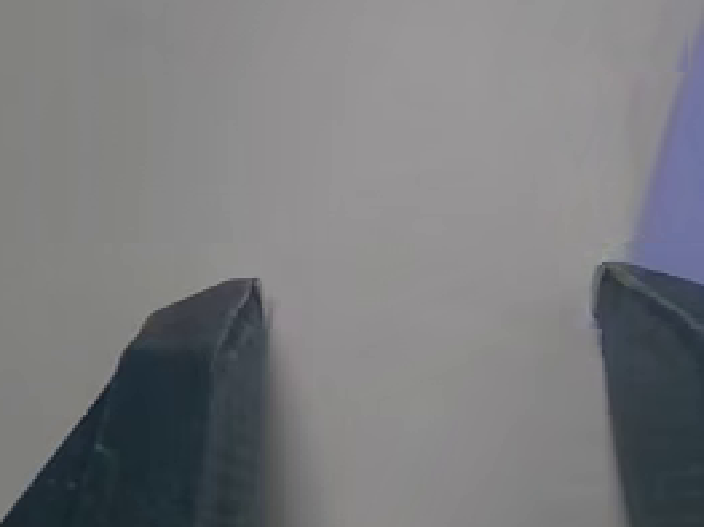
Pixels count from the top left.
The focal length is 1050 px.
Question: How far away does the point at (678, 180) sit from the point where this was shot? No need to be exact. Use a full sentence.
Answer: In camera coordinates, the point at (678, 180) has a depth of 0.11 meters.

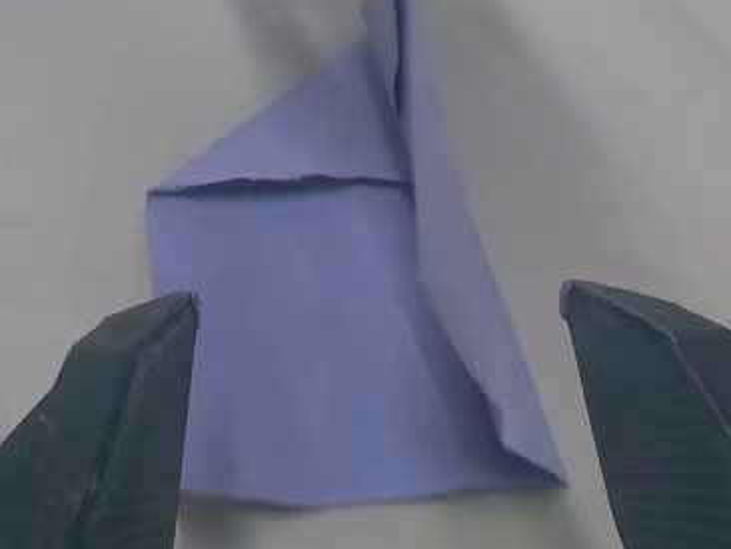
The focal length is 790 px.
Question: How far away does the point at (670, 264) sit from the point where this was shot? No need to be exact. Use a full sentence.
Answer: In camera coordinates, the point at (670, 264) has a depth of 0.18 meters.

